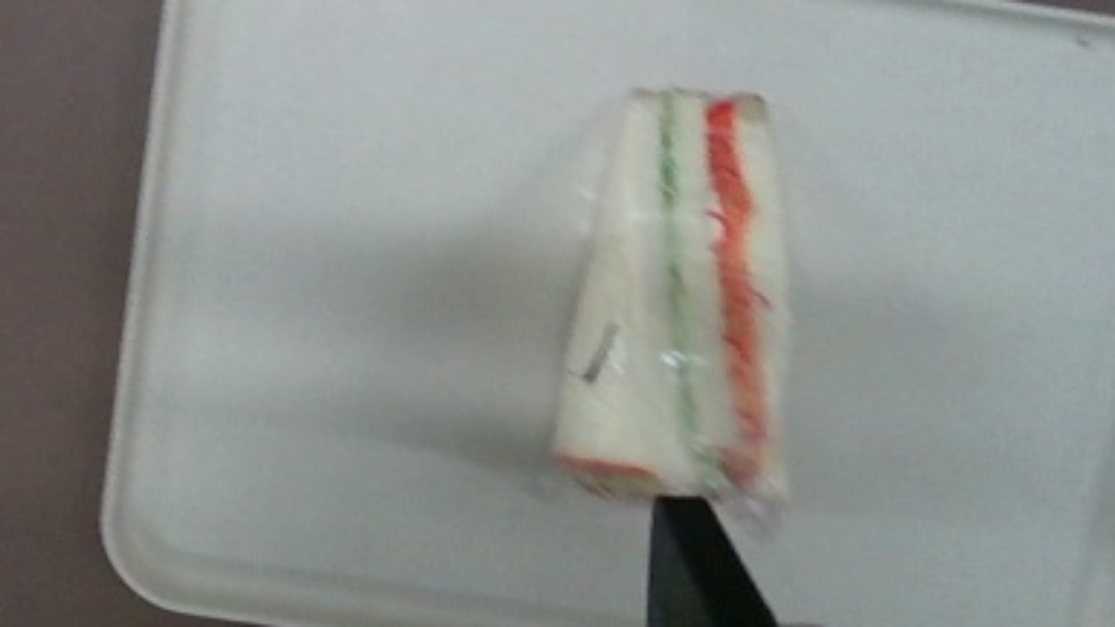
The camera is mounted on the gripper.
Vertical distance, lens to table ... 40.3 cm
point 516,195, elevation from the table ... 0.0 cm
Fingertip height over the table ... 24.6 cm
